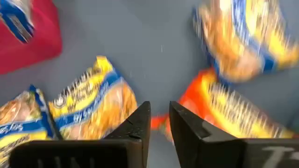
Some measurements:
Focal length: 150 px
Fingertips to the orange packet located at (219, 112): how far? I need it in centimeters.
10.9 centimetres
